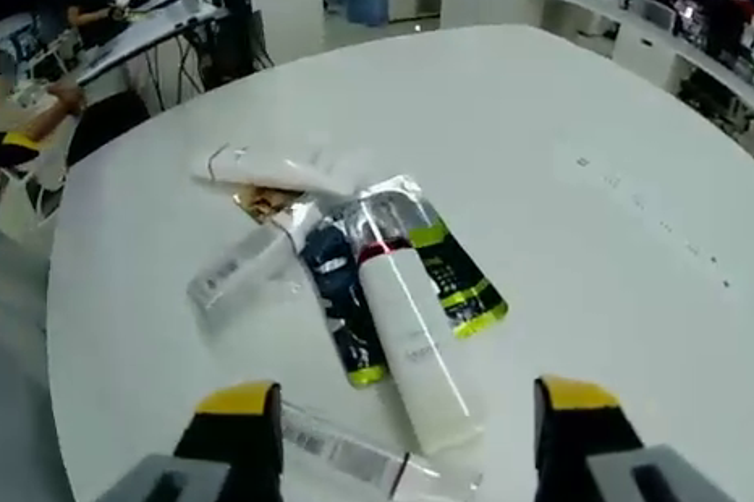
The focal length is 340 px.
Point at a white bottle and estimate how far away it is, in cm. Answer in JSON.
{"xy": [421, 348], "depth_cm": 17.0}
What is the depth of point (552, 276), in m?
0.250
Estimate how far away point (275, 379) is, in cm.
19.0
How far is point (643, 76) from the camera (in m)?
1.520
